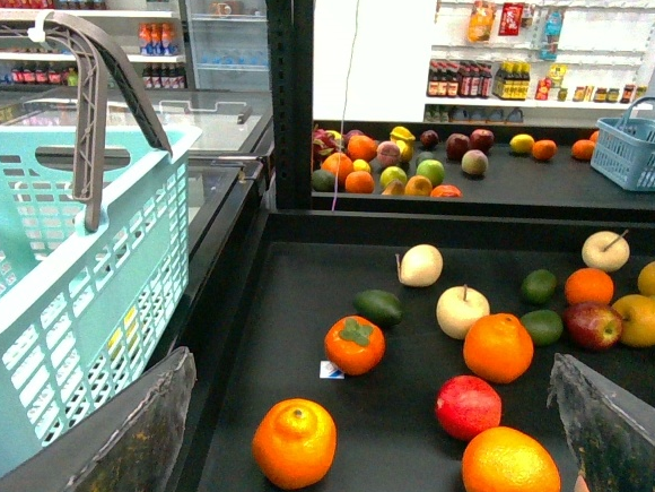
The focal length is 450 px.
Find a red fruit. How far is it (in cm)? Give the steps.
Pixel: (468, 406)
Edge pixels: (438, 420), (495, 391)
Span in pixels = sqrt((495 - 438)^2 + (420 - 391)^2) = 64 px
True span: about 8.0 cm
Distance from the camera = focal length * true span / span in pixels = 450 * 8.0 / 64 = 56.2 cm
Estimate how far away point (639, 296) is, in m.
0.729
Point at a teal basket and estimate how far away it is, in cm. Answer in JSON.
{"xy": [51, 290], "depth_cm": 23.8}
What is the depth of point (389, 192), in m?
1.164
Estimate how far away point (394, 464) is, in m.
0.535
